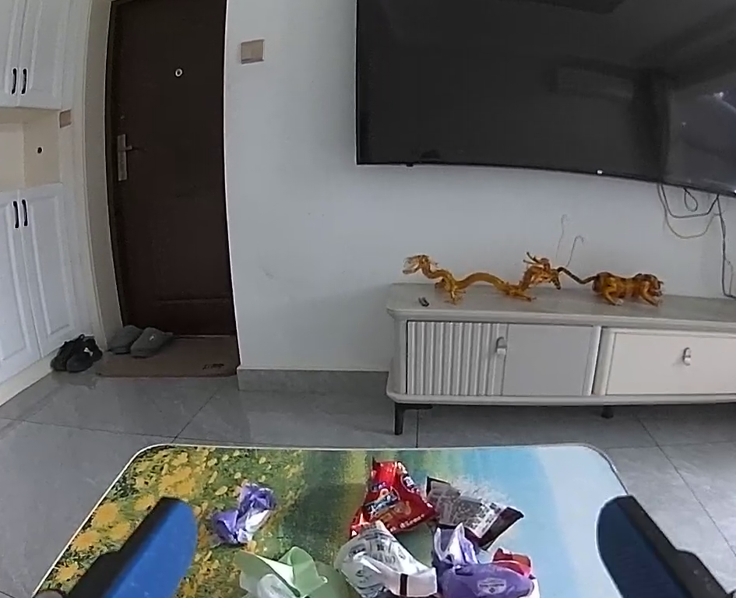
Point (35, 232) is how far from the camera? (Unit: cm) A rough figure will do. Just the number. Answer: 193
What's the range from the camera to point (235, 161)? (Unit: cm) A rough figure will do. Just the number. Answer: 163
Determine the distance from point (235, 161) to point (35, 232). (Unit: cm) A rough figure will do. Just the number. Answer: 120
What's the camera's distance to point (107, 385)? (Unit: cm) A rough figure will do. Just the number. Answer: 192
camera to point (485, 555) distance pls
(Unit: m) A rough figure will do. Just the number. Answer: 0.37
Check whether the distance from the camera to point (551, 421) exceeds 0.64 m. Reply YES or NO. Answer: YES
